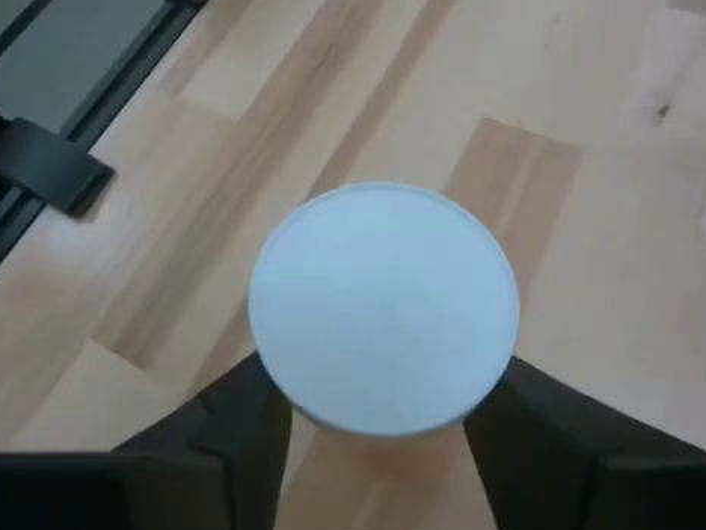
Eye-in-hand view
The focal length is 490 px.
**Question:** What distance separates the white cap at 383,307 from the camera (m)?
**Answer:** 0.077 m.

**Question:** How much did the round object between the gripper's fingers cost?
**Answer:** I can't tell its price from the photo.

**Question:** What distance is pixel 617,71 from the camera at (m)?
**Answer:** 0.185 m.

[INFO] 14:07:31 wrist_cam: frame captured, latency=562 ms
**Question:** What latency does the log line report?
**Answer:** 562 ms

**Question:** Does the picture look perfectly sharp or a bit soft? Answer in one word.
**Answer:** Soft

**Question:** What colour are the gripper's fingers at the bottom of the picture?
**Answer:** The gripper's fingers are black.

